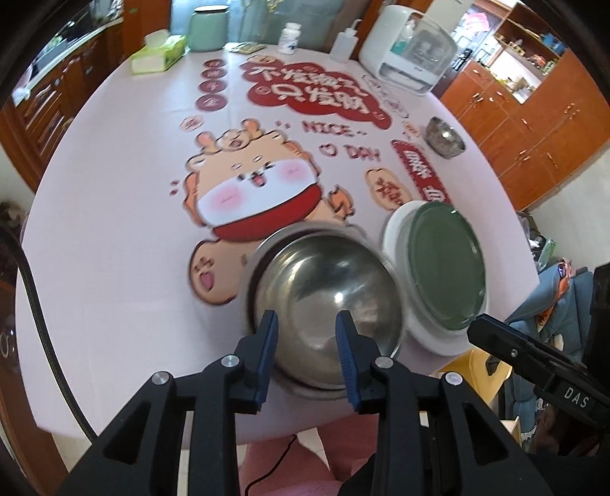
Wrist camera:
- Depth to the point at (265, 198), please.
- about 267 millimetres
- Estimate depth: the point at (406, 196).
- about 343 millimetres
- What's the range from the camera to the point at (381, 228)?
- about 299 millimetres
- Now determine: the point at (333, 417) or the point at (196, 96), which is farther from the camera?
- the point at (196, 96)
- How far does the point at (253, 189) lie from the point of view of this shot?
- about 267 millimetres
- Checking: how far is the point at (328, 184) from my camera right now?
- about 302 millimetres
- Let me check the distance from the point at (265, 198) to the point at (196, 96).
- about 266 millimetres
- In the actual world, the point at (381, 228) is how far from the point at (253, 189)?
- about 172 millimetres
